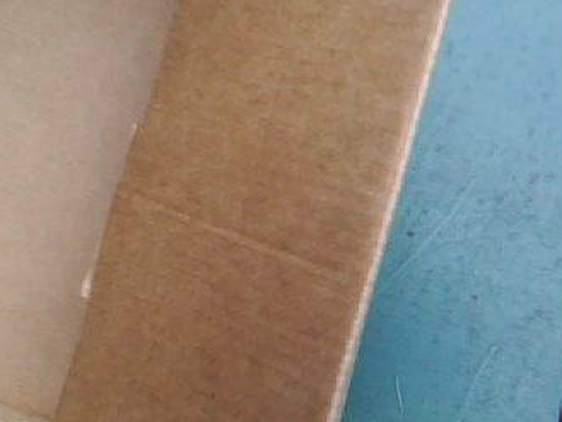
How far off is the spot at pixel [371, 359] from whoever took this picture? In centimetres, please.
30.5 cm
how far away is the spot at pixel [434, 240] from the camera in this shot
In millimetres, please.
307 mm
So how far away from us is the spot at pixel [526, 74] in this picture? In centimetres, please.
31.0 cm
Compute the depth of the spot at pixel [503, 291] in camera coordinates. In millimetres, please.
303 mm
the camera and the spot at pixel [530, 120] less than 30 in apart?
yep
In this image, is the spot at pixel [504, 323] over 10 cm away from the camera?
yep
